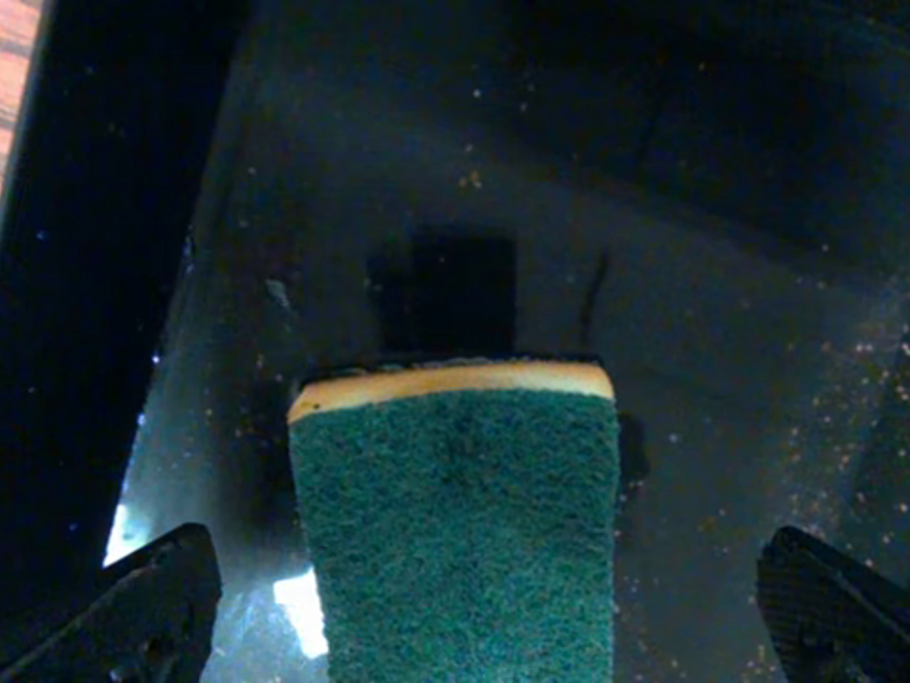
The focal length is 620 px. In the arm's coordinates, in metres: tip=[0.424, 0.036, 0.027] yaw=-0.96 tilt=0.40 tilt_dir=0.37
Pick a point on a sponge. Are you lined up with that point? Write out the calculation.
Sponge: pixel (455, 513)
Where the gripper would land: (482, 558)
Gap right in the image ≈ -0.004 m
Gap up in the image ≈ 0.008 m
Image right, in the arm's axes = (cos(yaw), sin(yaw)) = (cos(-0.96), sin(-0.96)) = (0.574, -0.819)
Image up, in the arm's axes = (-sin(yaw), cos(yaw)) = (0.819, 0.574)
Move = gap right * image right + gap up * image up = -0.004 * (0.574, -0.819) + 0.008 * (0.819, 0.574) = (0.004, 0.008) m
Goal = tip + move = (0.424, 0.036) + (0.004, 0.008) = (0.428, 0.044) m
Length of the move = sqrt(0.004^2 + 0.008^2) = 0.009 m
Lined up (within 0.02 m)? 0.009 < 0.02, so yes
